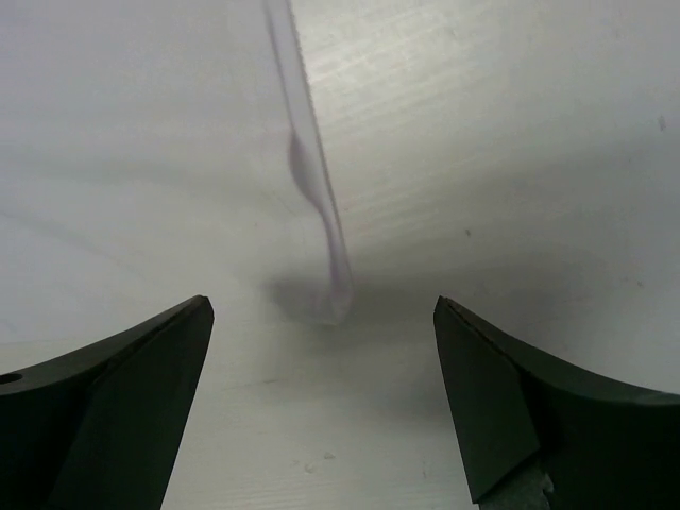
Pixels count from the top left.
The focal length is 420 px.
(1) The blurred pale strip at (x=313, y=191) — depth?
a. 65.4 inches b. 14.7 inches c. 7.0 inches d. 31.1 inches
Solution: c. 7.0 inches
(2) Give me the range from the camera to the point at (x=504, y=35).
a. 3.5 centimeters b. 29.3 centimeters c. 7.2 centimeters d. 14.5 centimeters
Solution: d. 14.5 centimeters
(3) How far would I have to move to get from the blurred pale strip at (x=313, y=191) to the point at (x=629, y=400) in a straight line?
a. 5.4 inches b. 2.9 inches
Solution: a. 5.4 inches
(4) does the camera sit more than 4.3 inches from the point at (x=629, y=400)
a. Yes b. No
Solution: b. No
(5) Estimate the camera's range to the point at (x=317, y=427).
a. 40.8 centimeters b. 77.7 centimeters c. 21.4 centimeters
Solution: c. 21.4 centimeters
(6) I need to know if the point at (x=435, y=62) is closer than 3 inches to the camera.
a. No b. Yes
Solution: a. No
